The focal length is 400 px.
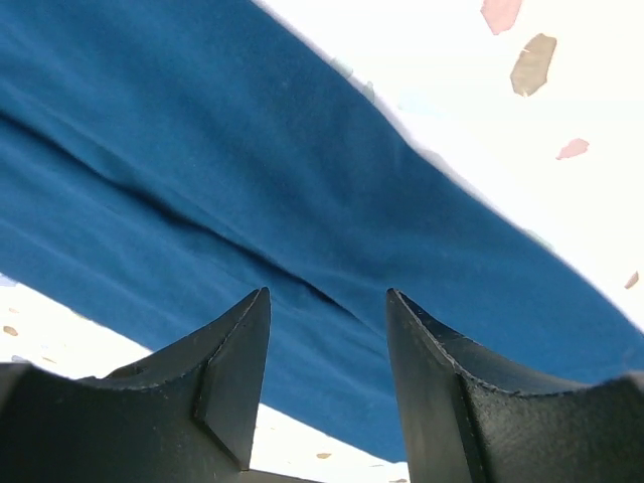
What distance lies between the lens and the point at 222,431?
84mm

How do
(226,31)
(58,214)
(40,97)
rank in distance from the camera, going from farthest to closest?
(58,214) > (40,97) > (226,31)

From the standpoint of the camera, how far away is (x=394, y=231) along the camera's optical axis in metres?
0.171

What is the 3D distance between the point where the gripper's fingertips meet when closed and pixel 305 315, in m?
0.064

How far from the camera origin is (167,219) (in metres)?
0.184

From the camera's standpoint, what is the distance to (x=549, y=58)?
121mm

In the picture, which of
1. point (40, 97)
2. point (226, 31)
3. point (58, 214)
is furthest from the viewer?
point (58, 214)

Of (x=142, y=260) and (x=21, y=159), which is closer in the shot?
(x=21, y=159)

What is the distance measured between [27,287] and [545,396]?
29.1 centimetres

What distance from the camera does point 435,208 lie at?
0.161 metres

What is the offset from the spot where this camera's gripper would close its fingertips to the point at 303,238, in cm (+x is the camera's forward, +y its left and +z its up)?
(2.8, 1.1, 2.2)

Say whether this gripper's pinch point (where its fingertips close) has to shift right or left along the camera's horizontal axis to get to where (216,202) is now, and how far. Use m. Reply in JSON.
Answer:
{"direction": "left", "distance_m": 0.048}

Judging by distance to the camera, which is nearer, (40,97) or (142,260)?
(40,97)

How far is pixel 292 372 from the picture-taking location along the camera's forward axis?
0.256 m

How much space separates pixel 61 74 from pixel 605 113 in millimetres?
190

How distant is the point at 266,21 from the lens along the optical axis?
12.5 cm

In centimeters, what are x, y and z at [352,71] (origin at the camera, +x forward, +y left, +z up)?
(13.2, -0.8, 5.9)

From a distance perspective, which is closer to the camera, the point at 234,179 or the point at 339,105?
the point at 339,105

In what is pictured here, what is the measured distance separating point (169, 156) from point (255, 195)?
3.8 cm

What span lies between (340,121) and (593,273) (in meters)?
0.128

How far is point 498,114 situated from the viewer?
13.4 cm

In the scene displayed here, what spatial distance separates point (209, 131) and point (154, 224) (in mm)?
58

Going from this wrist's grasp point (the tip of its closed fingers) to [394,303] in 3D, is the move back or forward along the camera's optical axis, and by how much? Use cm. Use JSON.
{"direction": "back", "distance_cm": 2.2}

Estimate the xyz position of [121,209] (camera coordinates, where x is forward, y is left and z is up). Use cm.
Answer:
(18.0, 9.6, 1.7)

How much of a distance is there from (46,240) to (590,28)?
0.247 m

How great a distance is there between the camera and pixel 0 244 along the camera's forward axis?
20.7cm

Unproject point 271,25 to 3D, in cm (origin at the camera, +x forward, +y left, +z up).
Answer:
(12.6, 1.9, 7.1)
